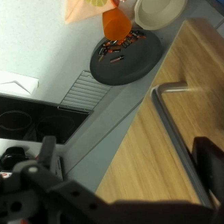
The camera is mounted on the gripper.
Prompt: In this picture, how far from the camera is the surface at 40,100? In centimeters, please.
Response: Roughly 99.7 cm.

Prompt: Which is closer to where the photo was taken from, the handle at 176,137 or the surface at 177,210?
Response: The surface at 177,210.

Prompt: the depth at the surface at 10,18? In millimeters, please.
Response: Roughly 673 mm.

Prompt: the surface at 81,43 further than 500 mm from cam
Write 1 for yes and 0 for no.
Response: 1

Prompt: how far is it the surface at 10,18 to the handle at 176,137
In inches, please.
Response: Roughly 26.1 in.

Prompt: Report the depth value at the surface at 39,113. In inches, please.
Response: Roughly 41.7 in.

